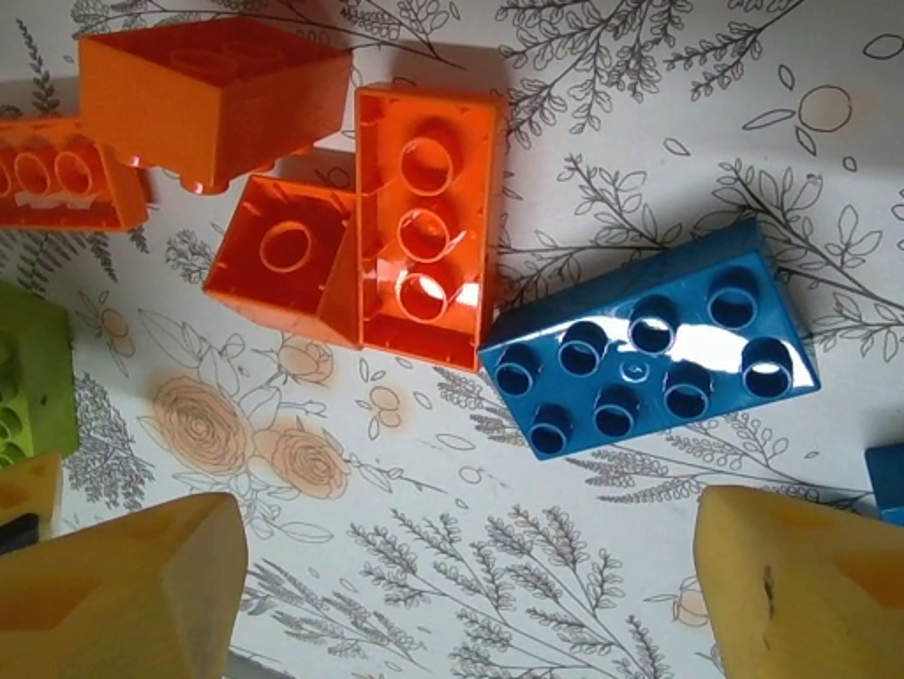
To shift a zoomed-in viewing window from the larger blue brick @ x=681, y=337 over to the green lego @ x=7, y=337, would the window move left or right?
left

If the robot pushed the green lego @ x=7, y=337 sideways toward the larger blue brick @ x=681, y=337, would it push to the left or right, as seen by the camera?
right

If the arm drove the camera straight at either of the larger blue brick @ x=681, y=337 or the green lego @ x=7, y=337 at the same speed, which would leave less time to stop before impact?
the larger blue brick

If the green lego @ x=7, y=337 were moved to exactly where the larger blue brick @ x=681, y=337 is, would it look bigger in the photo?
yes

